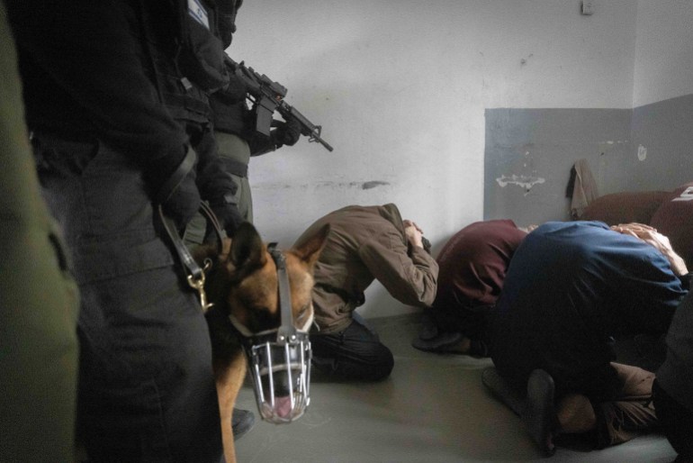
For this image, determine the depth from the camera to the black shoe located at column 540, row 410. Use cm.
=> 151 cm, roughly.
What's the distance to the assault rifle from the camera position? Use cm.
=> Close to 201 cm.
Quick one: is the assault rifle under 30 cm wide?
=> Yes
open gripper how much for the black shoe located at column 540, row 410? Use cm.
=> It measures about 11 cm.
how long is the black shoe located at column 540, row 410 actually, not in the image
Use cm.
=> Approximately 27 cm.
